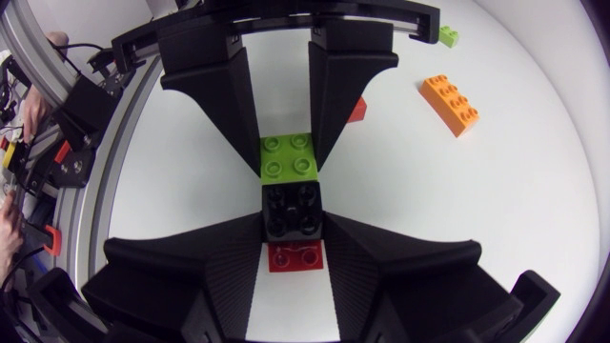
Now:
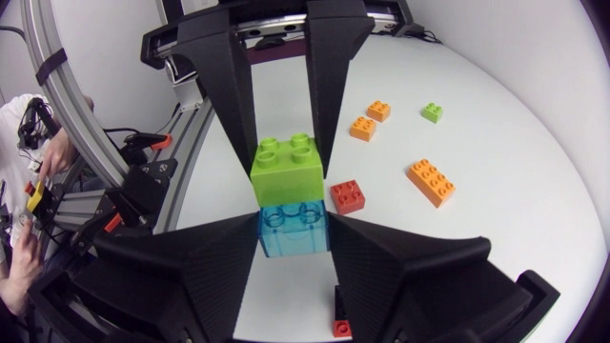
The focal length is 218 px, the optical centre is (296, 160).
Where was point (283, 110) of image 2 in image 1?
hidden
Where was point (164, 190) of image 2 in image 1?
[115, 101]
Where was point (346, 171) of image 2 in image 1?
hidden
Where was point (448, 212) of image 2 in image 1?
[469, 146]
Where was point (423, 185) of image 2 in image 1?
[441, 104]
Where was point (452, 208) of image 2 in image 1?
[473, 141]
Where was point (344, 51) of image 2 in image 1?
moved
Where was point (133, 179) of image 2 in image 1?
[79, 93]
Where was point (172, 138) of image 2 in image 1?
hidden
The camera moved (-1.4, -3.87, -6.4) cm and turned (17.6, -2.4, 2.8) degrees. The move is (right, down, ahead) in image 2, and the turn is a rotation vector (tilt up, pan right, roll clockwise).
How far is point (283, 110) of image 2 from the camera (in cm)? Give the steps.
Same point in image 1: hidden, so can't triangulate
Depth ~ 41.7 cm
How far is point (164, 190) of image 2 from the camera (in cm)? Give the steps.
Same point in image 1: (115, 101)
Lens distortion: too large to triangulate
Depth ~ 24.6 cm
